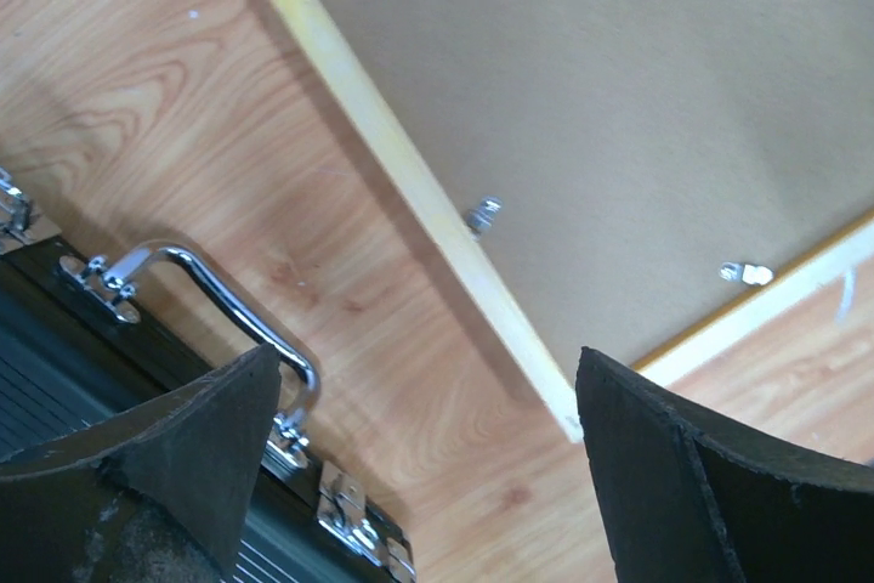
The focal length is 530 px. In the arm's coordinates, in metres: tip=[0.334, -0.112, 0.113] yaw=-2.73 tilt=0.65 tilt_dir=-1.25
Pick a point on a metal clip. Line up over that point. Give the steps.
Metal clip: pixel (344, 521)
Going straight down, the gripper lands at: (411, 280)
Error right in the picture ≈ -0.031 m
Error up in the picture ≈ -0.096 m
Picture right, in the arm's axes = (cos(yaw), sin(yaw)) = (cos(-2.73), sin(-2.73)) = (-0.916, -0.400)
Picture up, in the arm's axes = (-sin(yaw), cos(yaw)) = (0.400, -0.916)
Move = error right × picture right + error up × picture up = -0.031 × (-0.916, -0.400) + (-0.096) × (0.400, -0.916) = (-0.010, 0.100) m
Target = tip + move = (0.334, -0.112) + (-0.010, 0.100) = (0.324, -0.012) m
Length of the move = √((-0.010)² + 0.100²) = 0.100 m
Lined up to begin with (within 0.02 m)? 0.100 ≥ 0.02, so no
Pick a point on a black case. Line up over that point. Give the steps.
Black case: pixel (26, 367)
Going straight down, the gripper lands at: (411, 280)
Error right in the picture ≈ -0.136 m
Error up in the picture ≈ -0.016 m
Picture right, in the arm's axes = (cos(yaw), sin(yaw)) = (cos(-2.73), sin(-2.73)) = (-0.916, -0.400)
Picture up, in the arm's axes = (-sin(yaw), cos(yaw)) = (0.400, -0.916)
Move = error right × picture right + error up × picture up = -0.136 × (-0.916, -0.400) + (-0.016) × (0.400, -0.916) = (0.118, 0.069) m
Target = tip + move = (0.334, -0.112) + (0.118, 0.069) = (0.452, -0.043) m
Length of the move = √(0.118² + 0.069²) = 0.137 m
Lined up to begin with (within 0.02 m)? 0.137 ≥ 0.02, so no
